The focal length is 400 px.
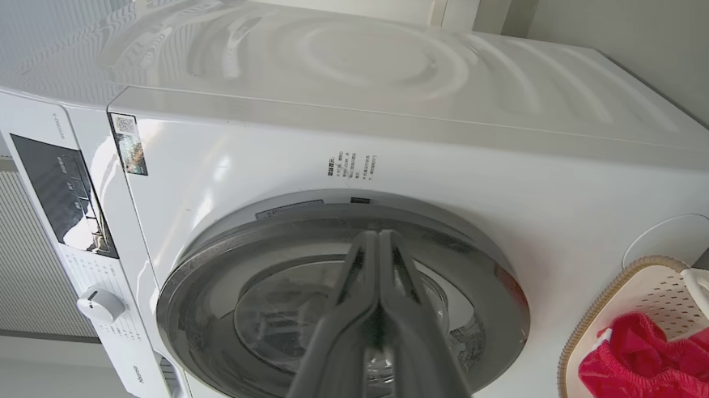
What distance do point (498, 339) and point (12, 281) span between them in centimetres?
220.6

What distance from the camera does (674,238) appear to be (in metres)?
0.468

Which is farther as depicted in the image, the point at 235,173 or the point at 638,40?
the point at 638,40

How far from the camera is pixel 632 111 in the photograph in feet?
1.668

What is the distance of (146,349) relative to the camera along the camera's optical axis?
1.966 feet

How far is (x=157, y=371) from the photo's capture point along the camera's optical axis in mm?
628

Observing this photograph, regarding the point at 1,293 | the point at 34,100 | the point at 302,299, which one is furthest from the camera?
the point at 1,293

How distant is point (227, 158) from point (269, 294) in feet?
0.696

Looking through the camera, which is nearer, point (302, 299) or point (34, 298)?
point (302, 299)

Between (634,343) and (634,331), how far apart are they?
0.053ft

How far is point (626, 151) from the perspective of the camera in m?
0.418

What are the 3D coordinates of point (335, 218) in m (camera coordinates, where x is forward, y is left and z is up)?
(0.405, 0.020, -0.020)

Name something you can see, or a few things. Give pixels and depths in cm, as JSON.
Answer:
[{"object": "white front-loading washing machine", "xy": [464, 155], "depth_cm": 40.3}]

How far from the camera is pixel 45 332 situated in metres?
2.040

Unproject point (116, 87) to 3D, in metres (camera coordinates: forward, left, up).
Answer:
(0.418, 0.247, 0.115)

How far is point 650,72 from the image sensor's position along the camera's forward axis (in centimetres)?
65.2

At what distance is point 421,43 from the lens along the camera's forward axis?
2.163 feet

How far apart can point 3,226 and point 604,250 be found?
6.953 ft
